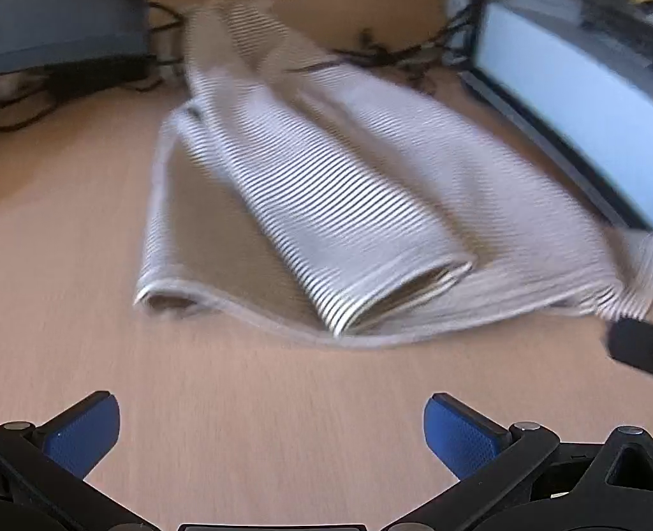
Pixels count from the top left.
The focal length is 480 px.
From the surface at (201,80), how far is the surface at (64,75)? roughly 0.20 metres
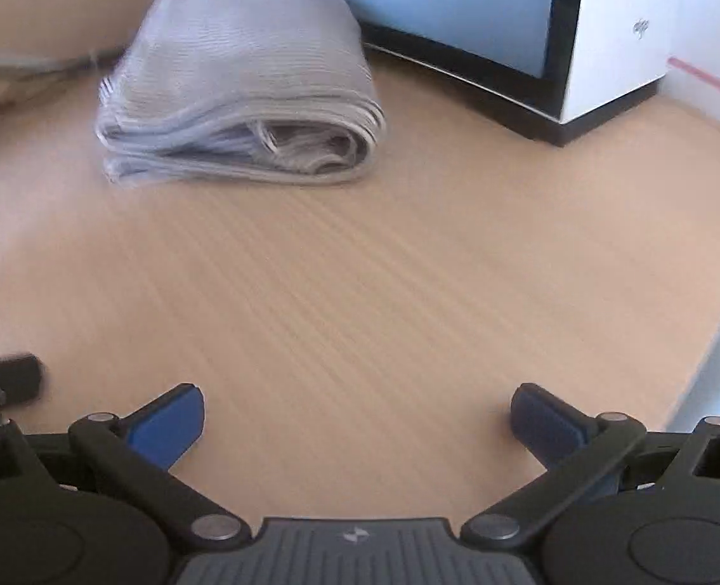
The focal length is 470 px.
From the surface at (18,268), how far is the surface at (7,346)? roughly 0.05 metres
